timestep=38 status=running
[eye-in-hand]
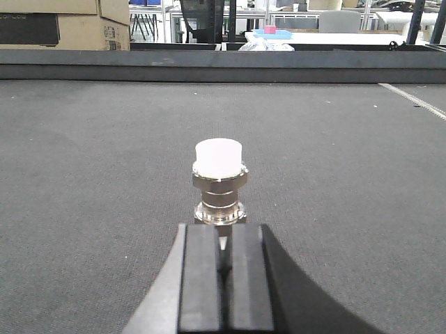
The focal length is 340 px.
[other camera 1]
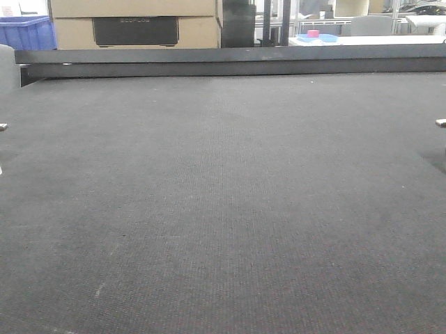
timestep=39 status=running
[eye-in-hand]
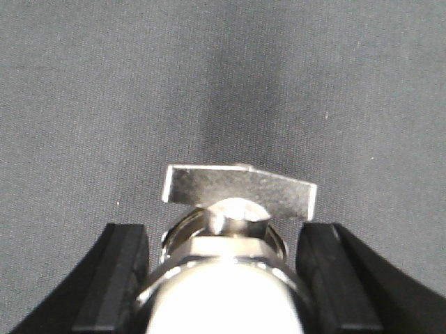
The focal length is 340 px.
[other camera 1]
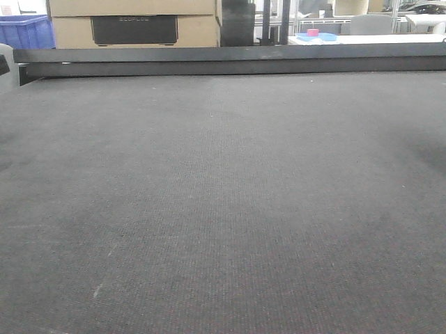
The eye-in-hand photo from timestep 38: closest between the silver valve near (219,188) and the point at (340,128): The silver valve near (219,188).
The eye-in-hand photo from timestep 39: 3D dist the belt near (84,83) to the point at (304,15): 0.182 m.
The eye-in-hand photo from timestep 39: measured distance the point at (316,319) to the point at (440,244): 0.227 m.
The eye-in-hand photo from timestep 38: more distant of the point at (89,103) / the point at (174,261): The point at (89,103).
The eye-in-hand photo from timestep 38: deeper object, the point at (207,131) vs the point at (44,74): The point at (44,74).
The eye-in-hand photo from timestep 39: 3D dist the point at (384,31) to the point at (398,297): 0.258 m.
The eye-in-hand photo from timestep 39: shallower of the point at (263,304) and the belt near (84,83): The point at (263,304).
